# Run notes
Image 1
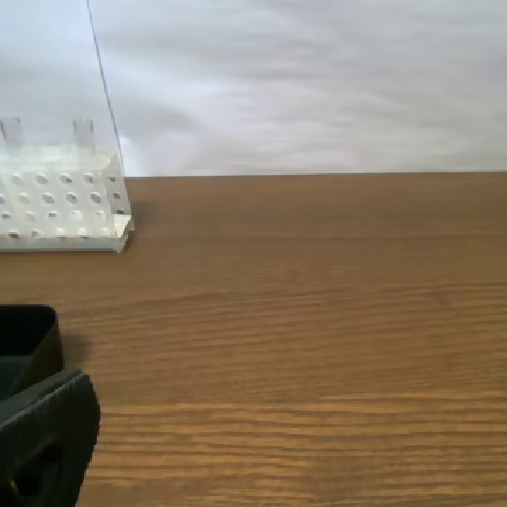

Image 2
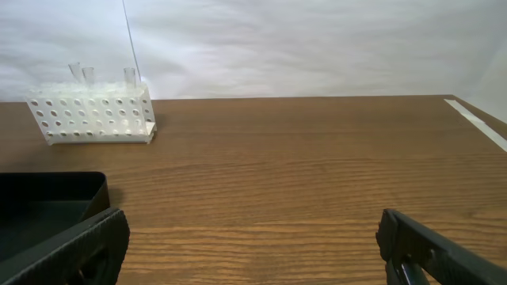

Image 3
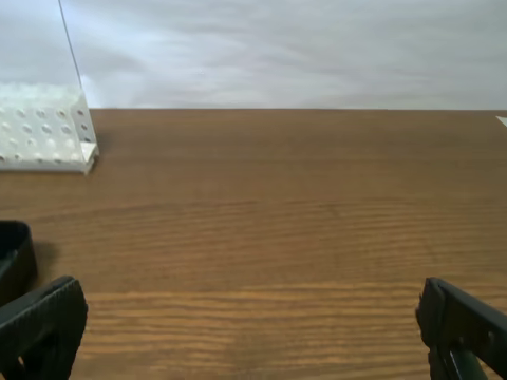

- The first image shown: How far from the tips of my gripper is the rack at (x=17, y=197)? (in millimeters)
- approx 440 mm
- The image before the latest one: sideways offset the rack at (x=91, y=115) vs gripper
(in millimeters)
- Close to 276 mm left.
